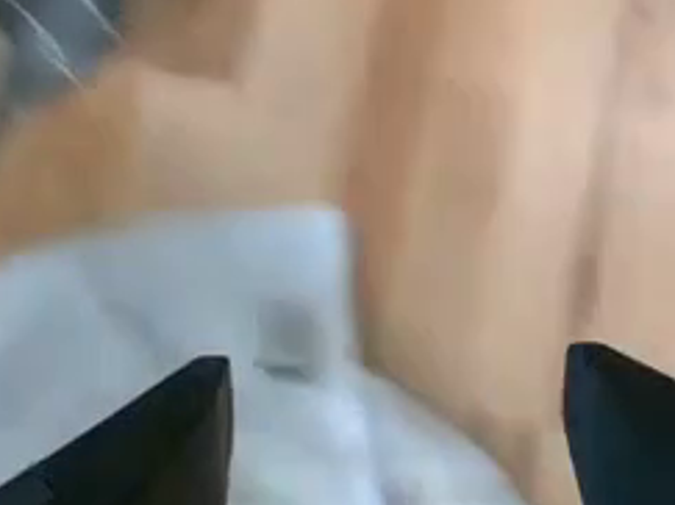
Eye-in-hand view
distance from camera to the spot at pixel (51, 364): 15.2 in.
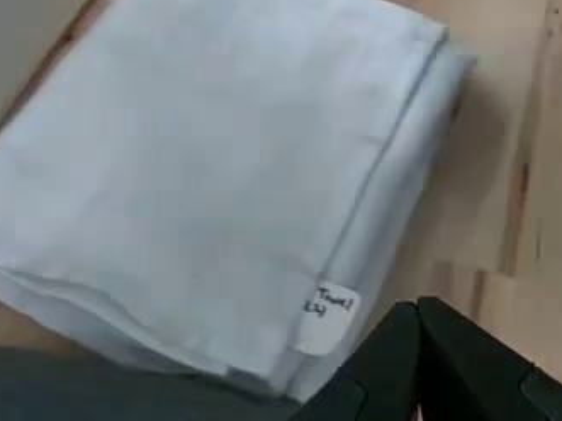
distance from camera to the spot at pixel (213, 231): 10.5 in.
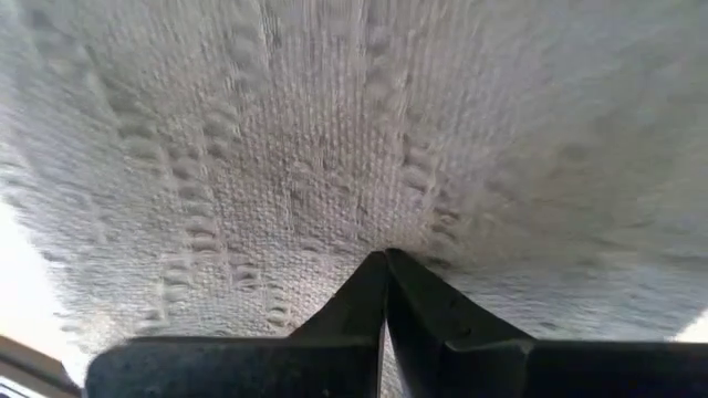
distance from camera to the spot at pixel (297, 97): 3.4 in.
